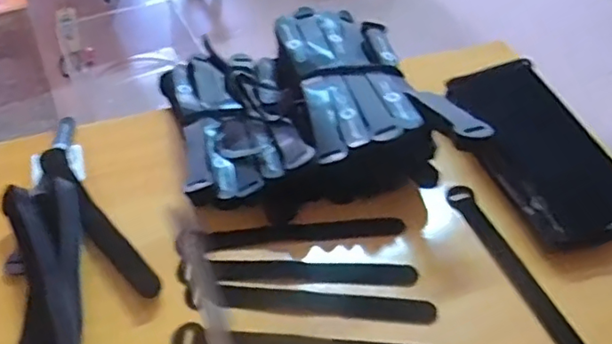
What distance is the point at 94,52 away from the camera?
4.837 ft

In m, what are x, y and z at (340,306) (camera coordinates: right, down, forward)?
(0.027, 0.108, 0.470)

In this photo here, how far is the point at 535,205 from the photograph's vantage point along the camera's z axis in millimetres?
511

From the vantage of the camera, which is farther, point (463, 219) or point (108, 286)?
point (463, 219)

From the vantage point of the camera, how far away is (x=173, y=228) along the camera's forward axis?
0.507 meters

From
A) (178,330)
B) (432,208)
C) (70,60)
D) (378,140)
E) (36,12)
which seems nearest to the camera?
(178,330)

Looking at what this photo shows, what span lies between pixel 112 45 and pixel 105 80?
126mm

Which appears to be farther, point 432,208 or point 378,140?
point 432,208

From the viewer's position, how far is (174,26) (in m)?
1.526

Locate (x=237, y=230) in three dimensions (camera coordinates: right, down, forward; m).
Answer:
(-0.061, 0.052, 0.509)

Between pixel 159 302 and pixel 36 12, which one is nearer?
pixel 159 302

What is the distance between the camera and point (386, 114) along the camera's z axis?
504mm

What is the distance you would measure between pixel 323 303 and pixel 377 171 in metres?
0.133

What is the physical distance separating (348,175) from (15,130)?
3.628 ft

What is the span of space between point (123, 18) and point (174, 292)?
1295 mm

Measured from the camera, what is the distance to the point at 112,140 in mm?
593

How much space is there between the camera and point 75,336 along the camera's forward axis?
40.1 centimetres

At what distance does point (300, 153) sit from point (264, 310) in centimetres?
13.6

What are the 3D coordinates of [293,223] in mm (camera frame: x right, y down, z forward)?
(-11, 46, 516)

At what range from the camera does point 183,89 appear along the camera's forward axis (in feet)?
1.931

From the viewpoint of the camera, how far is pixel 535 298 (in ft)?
1.529

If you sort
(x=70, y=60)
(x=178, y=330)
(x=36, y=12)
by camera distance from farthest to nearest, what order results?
(x=36, y=12) → (x=70, y=60) → (x=178, y=330)

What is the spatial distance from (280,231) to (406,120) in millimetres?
145
